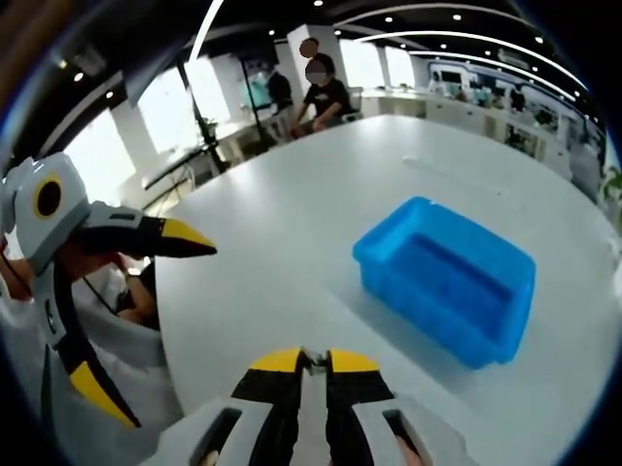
Q: what depth is the spot at pixel (x=287, y=130) at
A: approximately 194.1 cm
Q: Which of the spot at pixel (x=447, y=325) and the spot at pixel (x=374, y=196) is the camera farther from?
A: the spot at pixel (x=374, y=196)
Q: Tell me the distance between the spot at pixel (x=287, y=130) and the spot at pixel (x=316, y=384).
A: approximately 227.8 cm
Q: What distance is the spot at pixel (x=454, y=351) from the camera at?
A: approximately 13.2 cm
Q: Check whether the distance from the camera to the spot at pixel (x=316, y=384) exceeds 8 cm.
A: yep
Q: What's the distance to the spot at pixel (x=380, y=244) from the camera position?
A: approximately 20.3 cm
Q: Estimate the distance between the camera and the spot at pixel (x=406, y=106).
A: approximately 226.9 cm
